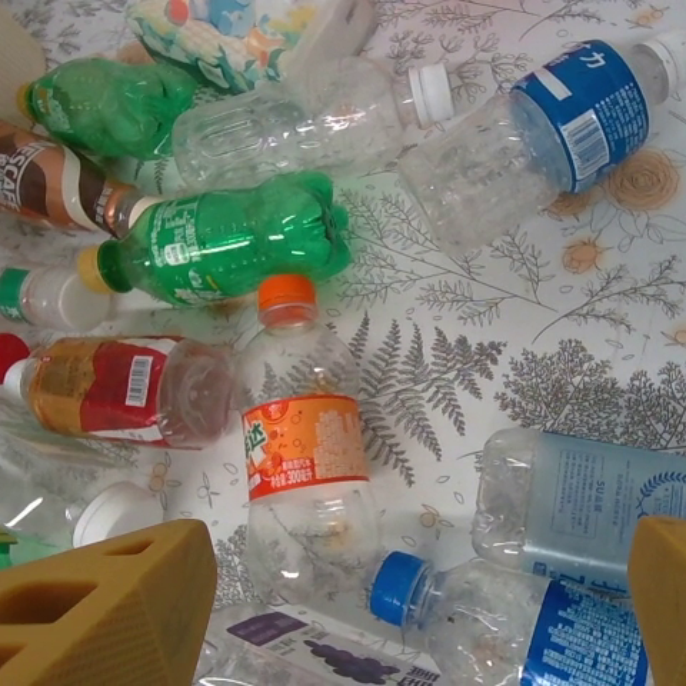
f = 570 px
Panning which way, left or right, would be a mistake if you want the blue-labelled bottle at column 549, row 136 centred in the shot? left
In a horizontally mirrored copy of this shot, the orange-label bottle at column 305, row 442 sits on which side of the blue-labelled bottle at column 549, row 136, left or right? right
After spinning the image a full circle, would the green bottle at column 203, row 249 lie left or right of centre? left
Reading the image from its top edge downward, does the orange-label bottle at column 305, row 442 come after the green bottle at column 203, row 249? yes
